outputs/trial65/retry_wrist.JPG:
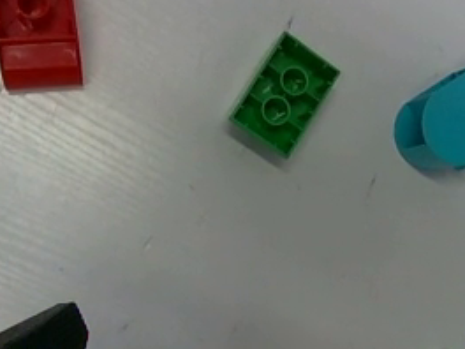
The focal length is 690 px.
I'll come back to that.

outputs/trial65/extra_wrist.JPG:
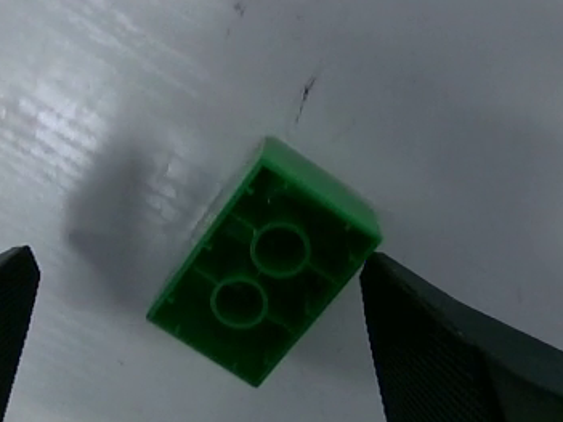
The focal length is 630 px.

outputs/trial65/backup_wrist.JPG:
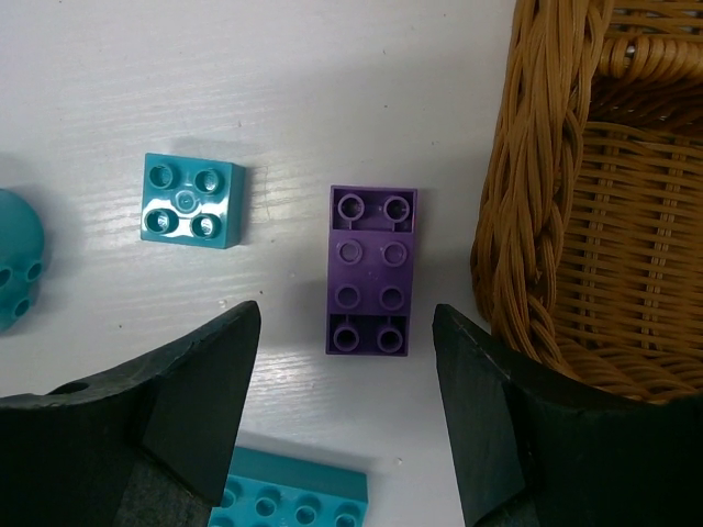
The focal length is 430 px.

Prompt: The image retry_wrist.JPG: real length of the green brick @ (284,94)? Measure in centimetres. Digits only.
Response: 4.9

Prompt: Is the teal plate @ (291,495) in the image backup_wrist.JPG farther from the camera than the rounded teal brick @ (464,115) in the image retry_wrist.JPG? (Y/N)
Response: N

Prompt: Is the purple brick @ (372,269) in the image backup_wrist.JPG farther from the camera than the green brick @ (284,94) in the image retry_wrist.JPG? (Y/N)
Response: N

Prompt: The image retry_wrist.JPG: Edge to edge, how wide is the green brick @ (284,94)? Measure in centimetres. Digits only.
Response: 3.2

